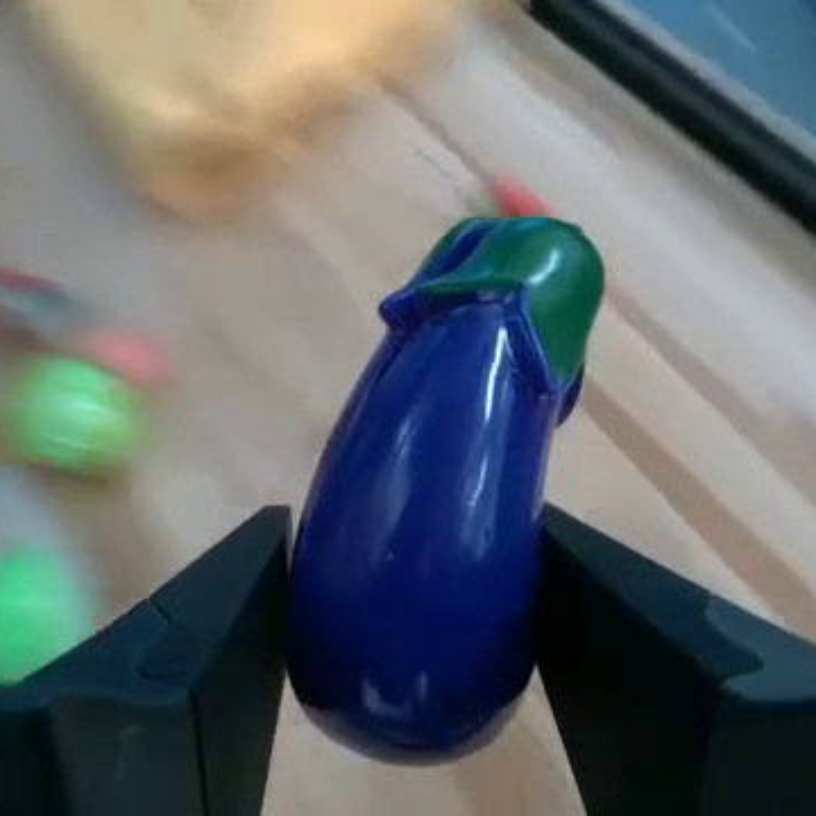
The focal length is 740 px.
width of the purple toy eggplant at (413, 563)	1.1 inches
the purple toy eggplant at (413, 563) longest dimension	2.8 inches
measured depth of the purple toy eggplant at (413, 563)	3.3 inches
